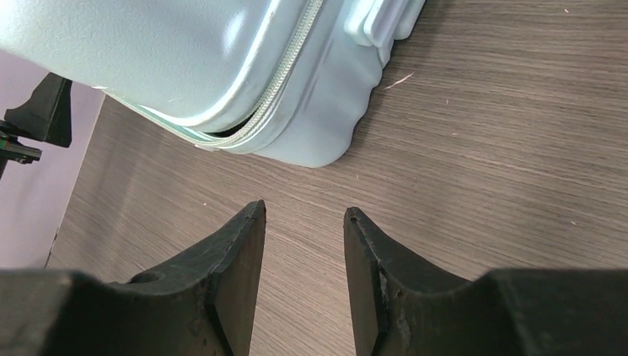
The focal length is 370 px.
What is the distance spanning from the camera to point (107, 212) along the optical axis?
46.0 cm

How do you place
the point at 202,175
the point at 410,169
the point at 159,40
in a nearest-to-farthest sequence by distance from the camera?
1. the point at 159,40
2. the point at 410,169
3. the point at 202,175

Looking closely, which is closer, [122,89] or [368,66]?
[122,89]

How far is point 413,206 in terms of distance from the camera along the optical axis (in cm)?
25.9

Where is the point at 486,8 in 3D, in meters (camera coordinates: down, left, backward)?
(-0.120, -0.122, -0.255)

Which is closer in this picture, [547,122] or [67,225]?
[547,122]

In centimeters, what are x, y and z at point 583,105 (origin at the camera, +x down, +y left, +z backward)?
(-4.3, -16.1, -21.6)

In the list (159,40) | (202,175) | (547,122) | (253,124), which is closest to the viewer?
(159,40)

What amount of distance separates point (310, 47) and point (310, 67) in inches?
0.41

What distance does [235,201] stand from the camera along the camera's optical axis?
1.143 feet

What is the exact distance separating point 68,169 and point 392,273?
65.1 centimetres

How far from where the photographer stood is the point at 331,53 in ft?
0.679

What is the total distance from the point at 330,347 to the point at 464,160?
166 mm

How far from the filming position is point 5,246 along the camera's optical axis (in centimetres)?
54.3

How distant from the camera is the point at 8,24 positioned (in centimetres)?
11.2

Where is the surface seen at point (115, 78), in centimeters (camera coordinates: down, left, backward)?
(-3.9, 7.9, -14.2)

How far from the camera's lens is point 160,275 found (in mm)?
75

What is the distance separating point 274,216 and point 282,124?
0.454 ft

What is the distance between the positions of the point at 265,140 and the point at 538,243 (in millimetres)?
171

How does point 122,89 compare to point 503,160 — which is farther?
point 503,160

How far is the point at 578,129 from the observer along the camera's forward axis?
0.216 meters

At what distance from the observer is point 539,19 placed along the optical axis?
0.775ft

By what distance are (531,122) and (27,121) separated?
0.415 meters
